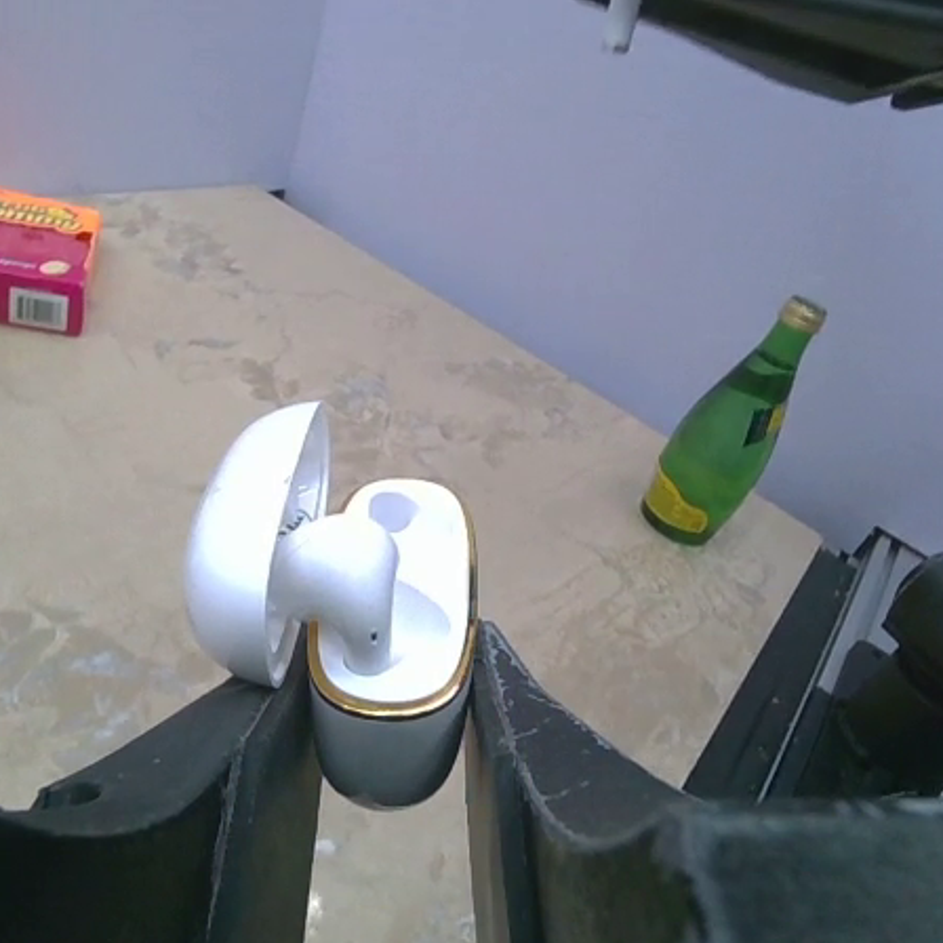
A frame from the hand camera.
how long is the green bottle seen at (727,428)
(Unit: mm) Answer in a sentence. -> At full length, the green bottle seen at (727,428) measures close to 186 mm.
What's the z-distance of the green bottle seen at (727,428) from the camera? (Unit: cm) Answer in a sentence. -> The camera is separated from the green bottle seen at (727,428) by 56 cm.
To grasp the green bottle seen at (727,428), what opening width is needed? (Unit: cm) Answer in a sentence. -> The estimated width of the green bottle seen at (727,428) is 6 cm.
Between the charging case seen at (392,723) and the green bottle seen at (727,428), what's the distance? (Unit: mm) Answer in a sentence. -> Between the charging case seen at (392,723) and the green bottle seen at (727,428), the distance is 507 mm.
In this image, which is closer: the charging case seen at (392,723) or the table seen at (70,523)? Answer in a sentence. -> In this photo, of the charging case seen at (392,723) and the table seen at (70,523), the one closer to the camera is the charging case.
